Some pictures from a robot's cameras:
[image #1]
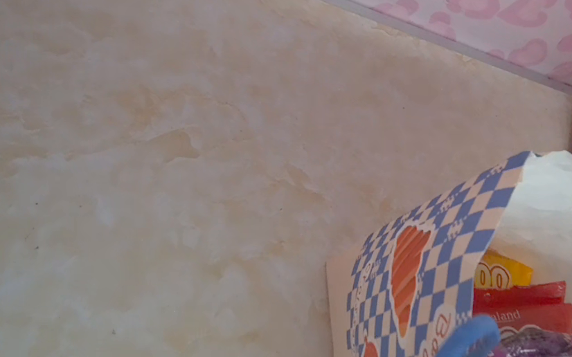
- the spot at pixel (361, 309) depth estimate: 12.3 inches.
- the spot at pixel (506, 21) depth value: 23.4 inches.
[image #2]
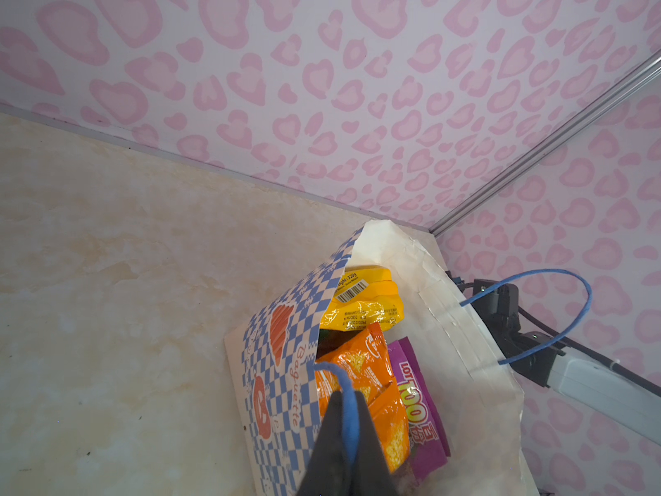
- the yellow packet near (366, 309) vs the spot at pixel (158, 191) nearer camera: The yellow packet near (366, 309).
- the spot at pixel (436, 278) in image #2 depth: 13.6 inches.
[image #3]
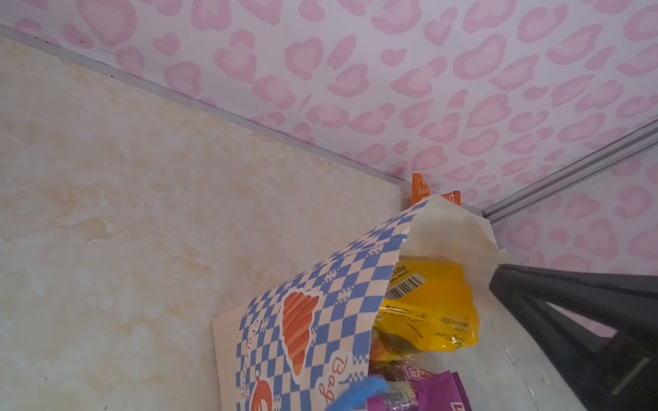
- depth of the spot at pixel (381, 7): 19.8 inches.
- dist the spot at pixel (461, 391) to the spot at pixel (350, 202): 15.0 inches.
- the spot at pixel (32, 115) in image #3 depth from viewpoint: 14.7 inches.
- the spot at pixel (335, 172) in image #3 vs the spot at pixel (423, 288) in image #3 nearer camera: The spot at pixel (423, 288) in image #3.
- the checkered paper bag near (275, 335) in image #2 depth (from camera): 10.2 inches.
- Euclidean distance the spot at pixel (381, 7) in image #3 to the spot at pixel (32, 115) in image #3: 17.8 inches.
